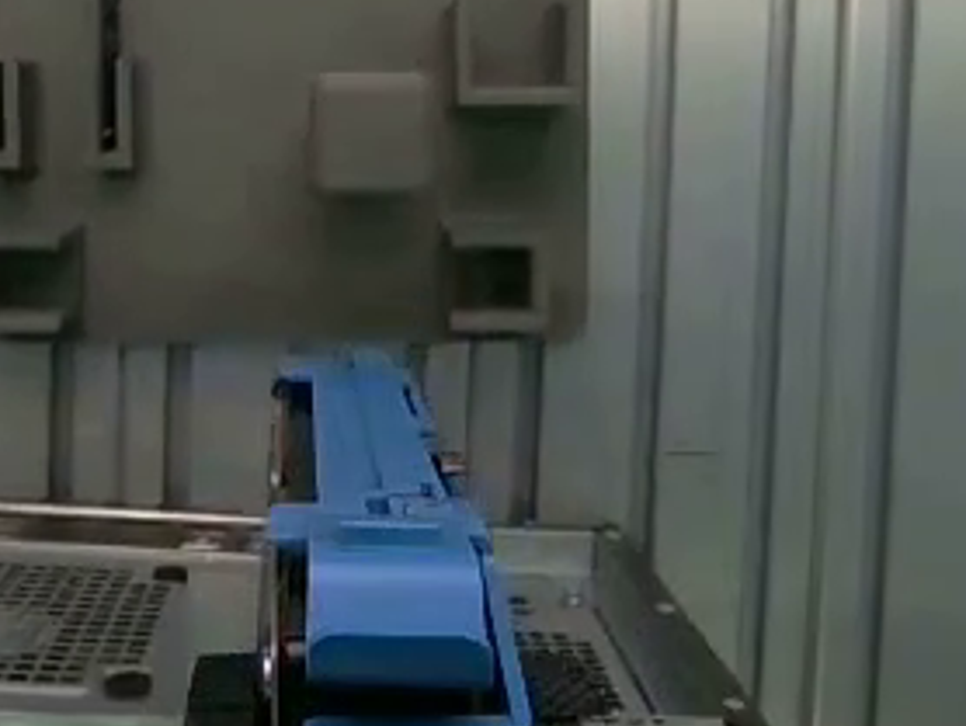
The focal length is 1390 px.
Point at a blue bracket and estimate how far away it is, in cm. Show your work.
Position in the image: (418, 710)
Endpoints: (306, 690), (520, 672)
Span in the image = √((520 - 306)² + (690 - 672)²) = 215 px
Physical span ≈ 2.1 cm
Depth = focal length · physical span / span in the image = 1390 · 2.1 / 215 = 13.6 cm
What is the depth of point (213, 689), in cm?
14.3
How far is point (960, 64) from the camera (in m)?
0.460
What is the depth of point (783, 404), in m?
0.466
